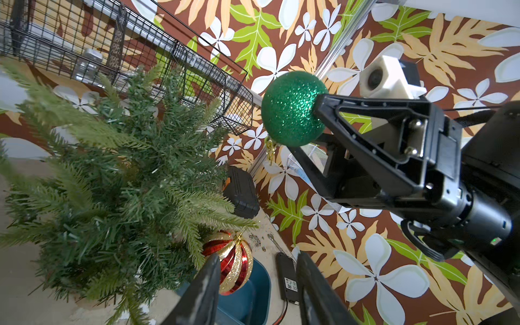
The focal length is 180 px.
- After turning the picture upside down, would the tree seen at (118, 219) end up nearer the top edge than the green ball seen at (293, 126)?
= yes
- If the camera focused exactly on the tree seen at (118, 219), would the green ball seen at (293, 126) be blurred because it lies behind the focus or in front of the focus?
= in front of the focus
- Would moving the tree seen at (118, 219) a bit to the right, as the camera sees it, bring it sideways closer to the red-and-gold striped ornament seen at (224, 243)?
= yes
- Camera's-eye view: which sideways move, right or left, would carry the gripper clear of the red-and-gold striped ornament seen at (224, 243)?
= right
- To help a person at the camera spot the green ball seen at (293, 126), should I tell them it's left or right of the tree seen at (118, 219)?
= right
